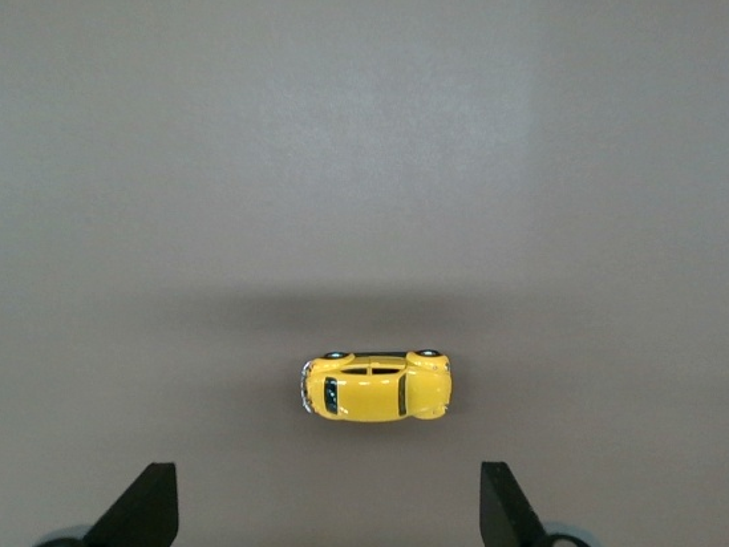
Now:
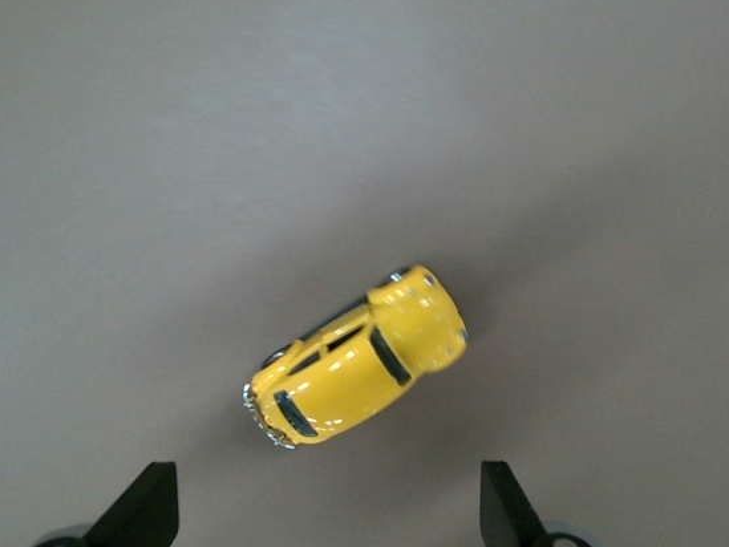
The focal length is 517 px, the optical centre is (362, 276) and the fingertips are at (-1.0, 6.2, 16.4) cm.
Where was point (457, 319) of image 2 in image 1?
[447, 397]
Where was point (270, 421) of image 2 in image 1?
[310, 390]
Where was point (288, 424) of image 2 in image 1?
[323, 398]
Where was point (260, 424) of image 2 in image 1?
[302, 389]
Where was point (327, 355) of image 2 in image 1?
[371, 374]
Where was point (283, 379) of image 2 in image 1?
[336, 371]
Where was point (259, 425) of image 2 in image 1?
[301, 389]
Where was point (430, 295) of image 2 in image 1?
[442, 375]
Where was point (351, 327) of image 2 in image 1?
[391, 366]
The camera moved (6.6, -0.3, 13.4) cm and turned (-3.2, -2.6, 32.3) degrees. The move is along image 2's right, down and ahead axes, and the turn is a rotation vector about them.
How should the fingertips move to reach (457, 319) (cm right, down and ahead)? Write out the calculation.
In image 1: (447, 397)
Lens distortion: small
Without the rotation = (447, 397) rotated by (3.2, 2.6, -32.3) degrees = (513, 299)
Disparity in x = 513 − 457 = 56 px
Pixels from centre = 513 − 362 = 151 px
Depth = (focal length × move right − pixels from centre × move ahead) / disparity = (517 × 6.6 − 151 × 13.4) / 56 = (3412.2 − 2023.4) / 56 = 1388.8 / 56 = 24.8 cm
Right of the camera = (x − centre x) × depth / focal length = (457 − 362) × 24.8 / 517 = 4.6 cm
Down from the camera = (y − centre y) × depth / focal length = (319 − 276) × 24.8 / 517 = 2.1 cm
Offset = (right, down, depth) − fingertips = (4.6, 2.1, 24.8) − (-1.0, 6.2, 16.4) = (5.6, -4.1, 8.4) cm
Would closing now pinch that exact spot? no
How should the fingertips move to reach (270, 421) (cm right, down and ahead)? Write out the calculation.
In image 1: (310, 390)
Lens distortion: small
Without the rotation = (310, 390) rotated by (3.2, 2.6, -32.3) degrees = (393, 365)
Disparity in x = 393 − 270 = 123 px
Pixels from centre = 393 − 362 = 31 px
Depth = (focal length × move right − pixels from centre × move ahead) / disparity = (517 × 6.6 − 31 × 13.4) / 123 = (3412.2 − 415.4) / 123 = 2996.8 / 123 = 24.4 cm
Right of the camera = (x − centre x) × depth / focal length = (270 − 362) × 24.4 / 517 = -4.3 cm
Down from the camera = (y − centre y) × depth / focal length = (421 − 276) × 24.4 / 517 = 6.8 cm
Offset = (right, down, depth) − fingertips = (-4.3, 6.8, 24.4) − (-1.0, 6.2, 16.4) = (-3.3, 0.6, 8.0) cm
Would closing now pinch that exact spot? no
